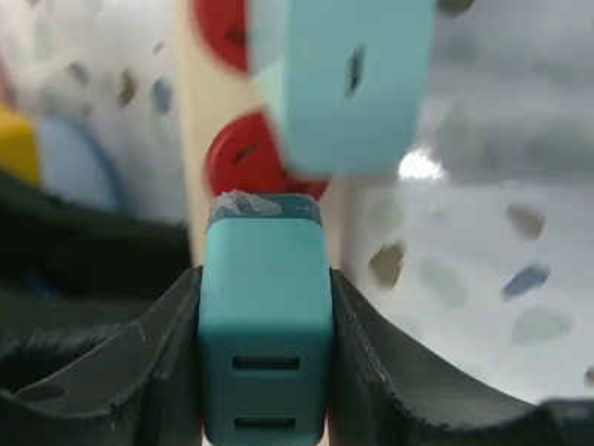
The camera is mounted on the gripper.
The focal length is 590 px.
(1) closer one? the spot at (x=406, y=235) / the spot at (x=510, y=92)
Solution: The closer one is the spot at (x=510, y=92).
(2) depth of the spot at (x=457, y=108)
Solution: Roughly 16.5 centimeters from the viewpoint.
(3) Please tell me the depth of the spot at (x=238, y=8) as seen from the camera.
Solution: The camera is 14.2 centimeters from the spot at (x=238, y=8).
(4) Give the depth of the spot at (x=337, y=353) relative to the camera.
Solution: 11.8 centimeters or so.
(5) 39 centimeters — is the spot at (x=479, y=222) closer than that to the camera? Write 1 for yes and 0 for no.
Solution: 1
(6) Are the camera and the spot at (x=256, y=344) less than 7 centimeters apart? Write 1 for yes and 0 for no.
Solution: 0
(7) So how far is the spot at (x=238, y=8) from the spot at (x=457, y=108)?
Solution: Approximately 6.6 centimeters.
